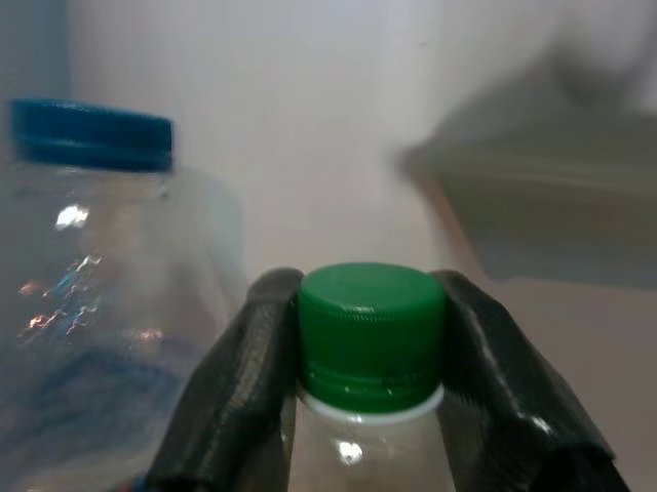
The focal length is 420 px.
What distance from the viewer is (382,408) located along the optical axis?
0.240ft

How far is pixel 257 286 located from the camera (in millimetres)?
87

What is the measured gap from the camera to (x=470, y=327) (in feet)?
0.236

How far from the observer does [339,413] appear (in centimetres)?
7.6

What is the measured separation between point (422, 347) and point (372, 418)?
0.016 metres

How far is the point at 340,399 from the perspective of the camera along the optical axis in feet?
0.240

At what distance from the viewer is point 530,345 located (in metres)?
0.069

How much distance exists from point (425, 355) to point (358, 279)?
0.018 metres

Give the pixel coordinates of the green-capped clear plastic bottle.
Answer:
(370, 332)

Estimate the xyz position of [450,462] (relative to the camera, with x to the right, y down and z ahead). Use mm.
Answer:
(23, 43, 82)

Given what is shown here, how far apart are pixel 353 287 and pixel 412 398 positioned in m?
0.023

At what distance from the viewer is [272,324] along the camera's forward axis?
2.76 inches

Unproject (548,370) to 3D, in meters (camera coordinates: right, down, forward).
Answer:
(0.032, 0.019, 0.061)

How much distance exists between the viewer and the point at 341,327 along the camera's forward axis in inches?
2.68
